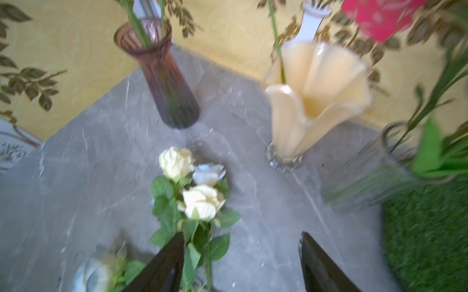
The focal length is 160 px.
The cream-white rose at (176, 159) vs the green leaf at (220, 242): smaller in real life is the green leaf.
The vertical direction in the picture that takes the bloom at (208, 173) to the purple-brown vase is up.
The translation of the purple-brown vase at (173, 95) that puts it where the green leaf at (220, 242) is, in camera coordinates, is 110 mm right, 282 mm down and 44 mm back.
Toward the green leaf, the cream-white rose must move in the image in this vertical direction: down.
